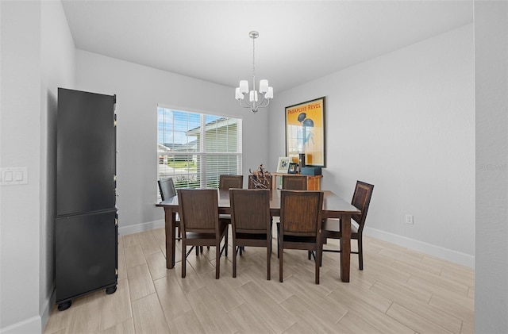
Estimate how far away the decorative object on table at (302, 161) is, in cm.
418.8
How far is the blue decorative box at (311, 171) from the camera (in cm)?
392.4
